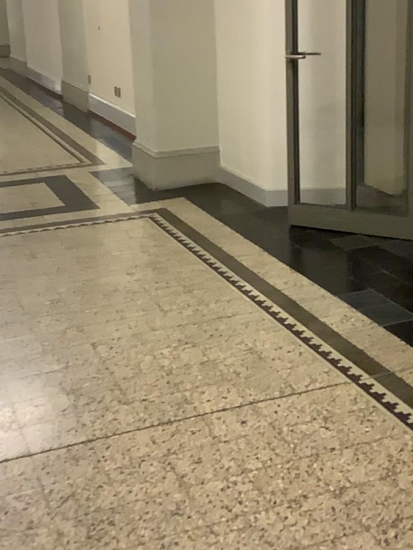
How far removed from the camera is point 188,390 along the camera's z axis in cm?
341

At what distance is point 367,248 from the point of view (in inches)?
193

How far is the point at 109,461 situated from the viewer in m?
2.94

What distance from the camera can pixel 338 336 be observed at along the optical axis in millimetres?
3823

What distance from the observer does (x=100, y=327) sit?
400cm

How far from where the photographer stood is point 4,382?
11.5 ft

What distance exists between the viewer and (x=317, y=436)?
3.04 m
